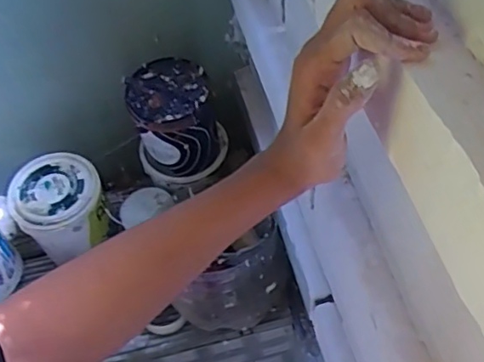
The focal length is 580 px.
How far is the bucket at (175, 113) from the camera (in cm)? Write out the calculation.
Edge pixels: (158, 58), (194, 182)
Real size: about 24.8 cm
Size in the image = sqrt((194 - 158)^2 + (182 - 58)^2) = 129 px
Distance from the camera = focal length * real size / size in the image = 580 * 24.8 / 129 = 111.5 cm
